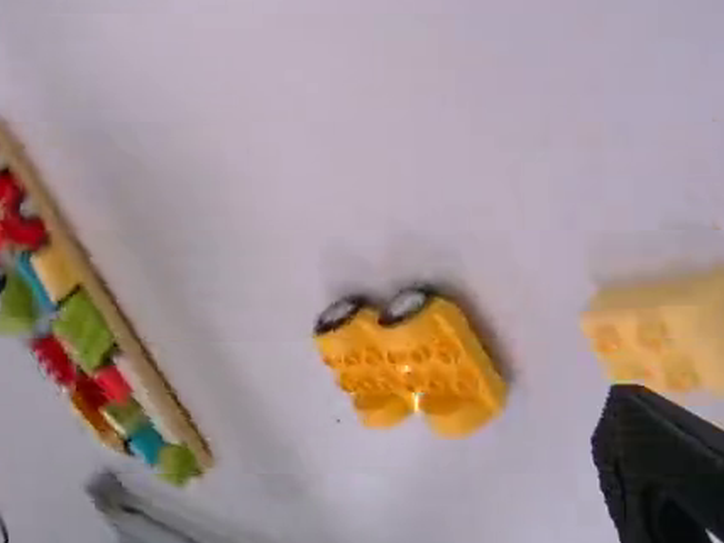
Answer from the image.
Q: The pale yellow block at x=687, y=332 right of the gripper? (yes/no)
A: Yes
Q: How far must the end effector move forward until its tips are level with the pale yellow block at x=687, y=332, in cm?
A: Approximately 9.4 cm
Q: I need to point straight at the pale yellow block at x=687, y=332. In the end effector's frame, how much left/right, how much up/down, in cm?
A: 12.5 cm to the right / 5.8 cm down
